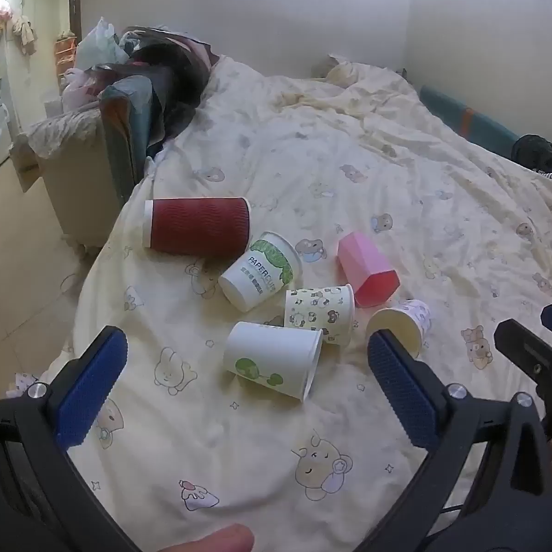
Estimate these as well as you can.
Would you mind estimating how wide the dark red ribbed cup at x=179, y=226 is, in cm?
7 cm, roughly.
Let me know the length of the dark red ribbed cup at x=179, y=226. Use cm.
Looks like 13 cm.
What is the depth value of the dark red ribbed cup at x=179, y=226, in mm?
Estimated at 323 mm.
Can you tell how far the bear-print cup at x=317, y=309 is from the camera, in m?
I'd say 0.27 m.
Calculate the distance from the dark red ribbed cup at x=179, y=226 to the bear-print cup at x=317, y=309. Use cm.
I get 18 cm.
